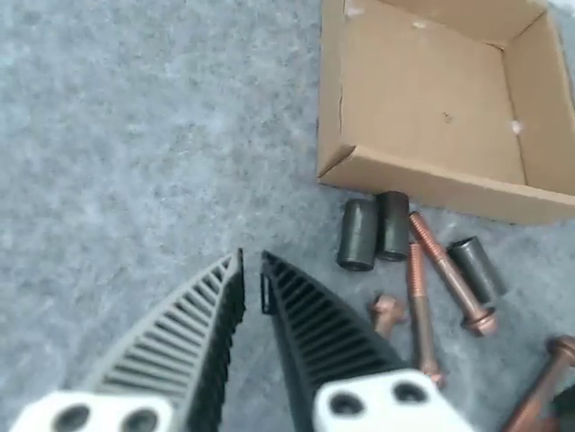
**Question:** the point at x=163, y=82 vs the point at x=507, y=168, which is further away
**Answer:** point at x=507, y=168

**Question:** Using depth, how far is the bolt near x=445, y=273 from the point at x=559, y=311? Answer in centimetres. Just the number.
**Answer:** 8.9

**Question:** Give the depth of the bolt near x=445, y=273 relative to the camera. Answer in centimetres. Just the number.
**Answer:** 22.3

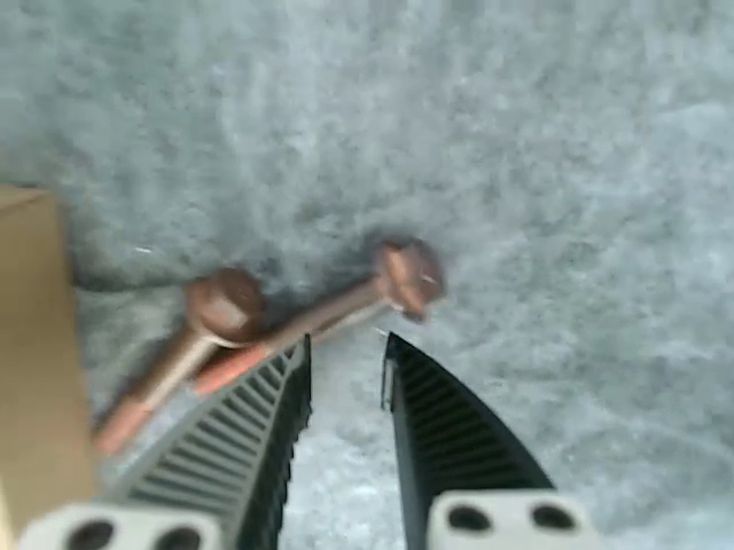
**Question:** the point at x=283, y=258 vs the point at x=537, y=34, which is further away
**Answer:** point at x=283, y=258

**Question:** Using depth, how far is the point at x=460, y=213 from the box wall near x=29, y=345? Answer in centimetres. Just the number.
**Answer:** 10.6

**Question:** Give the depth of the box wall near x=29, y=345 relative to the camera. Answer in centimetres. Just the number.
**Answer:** 12.2

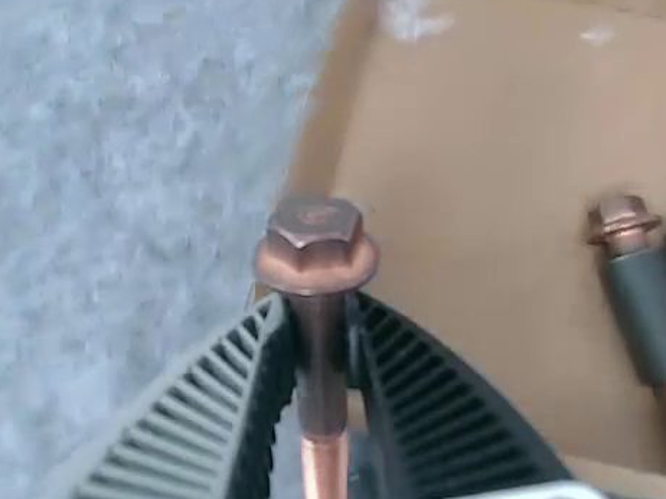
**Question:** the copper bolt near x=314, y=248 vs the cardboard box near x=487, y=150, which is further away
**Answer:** cardboard box

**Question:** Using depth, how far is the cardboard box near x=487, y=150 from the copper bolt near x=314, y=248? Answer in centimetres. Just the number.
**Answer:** 10.8

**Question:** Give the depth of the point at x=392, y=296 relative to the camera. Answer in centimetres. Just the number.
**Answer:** 18.4

